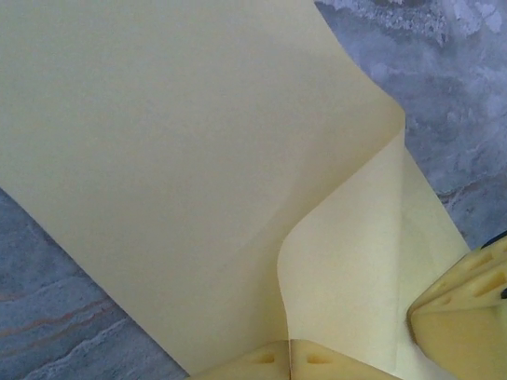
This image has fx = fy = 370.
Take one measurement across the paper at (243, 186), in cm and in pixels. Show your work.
Real span ≈ 12.3 cm
Endpoints: (1, 186), (428, 186)
Apparent span = 428 - 1 = 427 px
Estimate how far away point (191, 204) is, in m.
0.091
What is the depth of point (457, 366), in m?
0.107
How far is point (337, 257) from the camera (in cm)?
11.0
